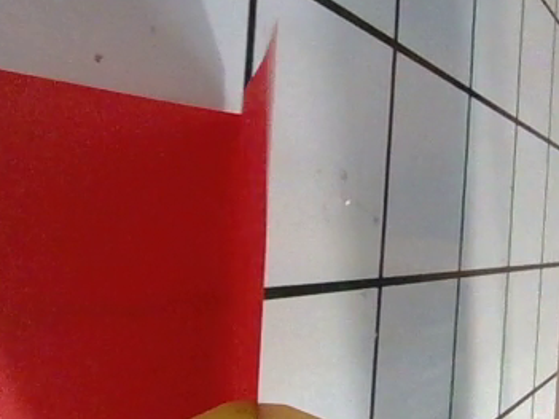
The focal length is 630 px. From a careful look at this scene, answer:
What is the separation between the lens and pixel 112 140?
0.468 ft

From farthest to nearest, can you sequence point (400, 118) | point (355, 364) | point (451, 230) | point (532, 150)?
point (532, 150), point (451, 230), point (400, 118), point (355, 364)

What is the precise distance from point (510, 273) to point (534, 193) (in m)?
0.080

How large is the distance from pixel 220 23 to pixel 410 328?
0.589 ft

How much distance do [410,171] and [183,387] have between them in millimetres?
161

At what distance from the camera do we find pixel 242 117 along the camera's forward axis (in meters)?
0.182

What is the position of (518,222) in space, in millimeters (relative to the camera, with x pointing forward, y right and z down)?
(450, 166, 9)

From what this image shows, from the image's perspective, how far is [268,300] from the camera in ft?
0.656

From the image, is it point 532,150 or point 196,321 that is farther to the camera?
point 532,150

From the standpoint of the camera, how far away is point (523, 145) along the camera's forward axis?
1.487 feet

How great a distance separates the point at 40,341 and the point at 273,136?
9.7 cm

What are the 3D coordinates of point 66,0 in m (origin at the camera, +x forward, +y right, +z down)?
(0.131, -0.046, -0.044)

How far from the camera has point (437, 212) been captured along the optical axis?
1.045 ft

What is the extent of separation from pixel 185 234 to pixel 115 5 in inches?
2.34

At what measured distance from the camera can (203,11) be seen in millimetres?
167

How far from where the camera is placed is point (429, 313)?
0.316 metres

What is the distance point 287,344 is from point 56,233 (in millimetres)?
102

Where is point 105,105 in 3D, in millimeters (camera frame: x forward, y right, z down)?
(141, -40, -24)

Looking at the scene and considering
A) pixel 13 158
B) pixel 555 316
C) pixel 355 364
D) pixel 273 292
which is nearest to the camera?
pixel 13 158

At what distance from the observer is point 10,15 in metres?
0.120

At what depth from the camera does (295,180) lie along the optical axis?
20.9 cm

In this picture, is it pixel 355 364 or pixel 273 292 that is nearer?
pixel 273 292

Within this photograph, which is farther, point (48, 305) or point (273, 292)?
point (273, 292)
